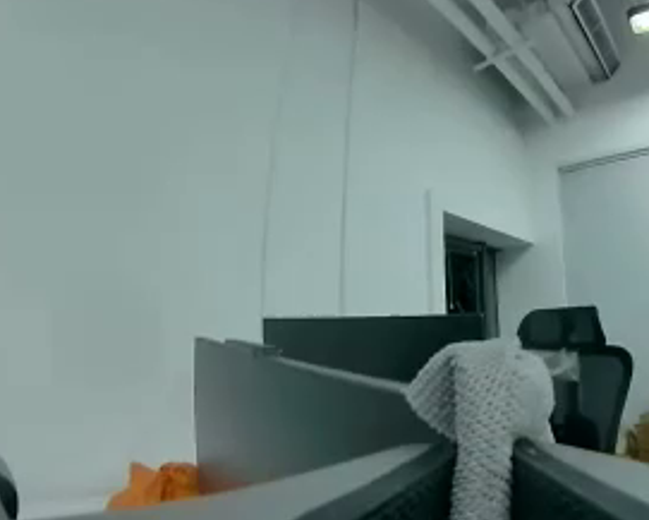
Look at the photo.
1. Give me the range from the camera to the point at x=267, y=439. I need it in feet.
0.8 ft
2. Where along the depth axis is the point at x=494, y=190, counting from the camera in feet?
7.3 ft
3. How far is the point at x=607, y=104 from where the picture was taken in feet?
6.8 ft
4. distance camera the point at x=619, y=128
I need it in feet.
6.5 ft
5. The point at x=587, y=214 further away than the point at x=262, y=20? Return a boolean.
True
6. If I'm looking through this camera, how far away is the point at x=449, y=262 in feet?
7.6 ft
